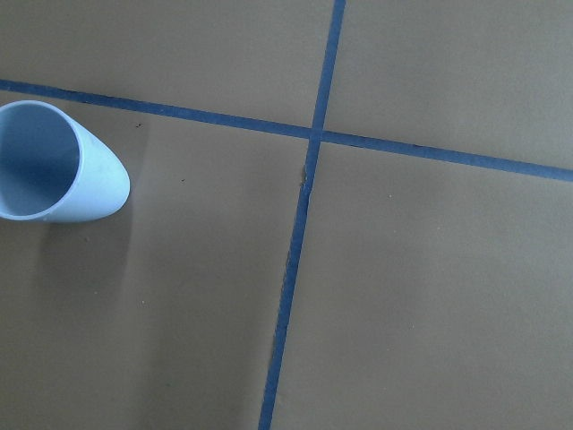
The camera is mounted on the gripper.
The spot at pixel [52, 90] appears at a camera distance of 38.0 centimeters.
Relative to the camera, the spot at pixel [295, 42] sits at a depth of 37.5 centimeters.
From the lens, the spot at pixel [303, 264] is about 35.9 centimeters away.
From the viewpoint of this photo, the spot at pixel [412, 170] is 36.2 centimeters away.
